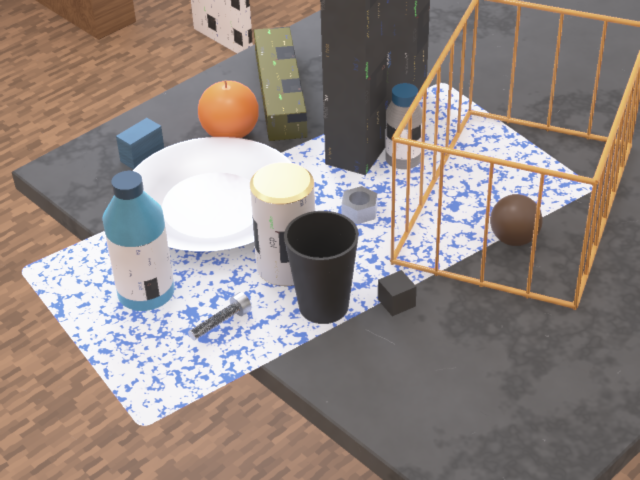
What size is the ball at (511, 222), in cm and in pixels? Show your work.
Actual span: about 5.4 cm
Endpoints: (509, 244), (515, 194)
Span in pixels = sqrt((515 - 509)^2 + (244 - 194)^2) = 50 px
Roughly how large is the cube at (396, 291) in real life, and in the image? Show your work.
Actual span: about 3.9 cm
Endpoints: (389, 275), (404, 310)
Span in pixels = sqrt((404 - 389)^2 + (310 - 275)^2) = 38 px
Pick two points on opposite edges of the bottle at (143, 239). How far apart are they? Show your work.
Actual span: about 5.9 cm
Endpoints: (108, 246), (166, 235)
Span in pixels = sqrt((166 - 108)^2 + (246 - 235)^2) = 59 px
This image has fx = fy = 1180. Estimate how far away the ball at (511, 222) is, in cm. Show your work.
Distance from the camera = focal length * actual span / span in pixels = 1180 * 5.4 / 50 = 127.4 cm
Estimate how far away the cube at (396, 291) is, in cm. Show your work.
Distance from the camera = focal length * actual span / span in pixels = 1180 * 3.9 / 38 = 121.1 cm
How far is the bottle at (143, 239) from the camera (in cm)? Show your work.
Distance from the camera = focal length * actual span / span in pixels = 1180 * 5.9 / 59 = 118.0 cm
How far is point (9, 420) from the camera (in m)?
2.074
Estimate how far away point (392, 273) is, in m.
1.273
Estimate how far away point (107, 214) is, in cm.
118.1
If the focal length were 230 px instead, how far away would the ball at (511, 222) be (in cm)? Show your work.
Distance from the camera = focal length * actual span / span in pixels = 230 * 5.4 / 50 = 24.8 cm
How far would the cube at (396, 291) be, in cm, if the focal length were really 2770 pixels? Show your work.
Distance from the camera = focal length * actual span / span in pixels = 2770 * 3.9 / 38 = 284.3 cm
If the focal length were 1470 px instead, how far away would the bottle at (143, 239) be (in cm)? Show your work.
Distance from the camera = focal length * actual span / span in pixels = 1470 * 5.9 / 59 = 147.0 cm
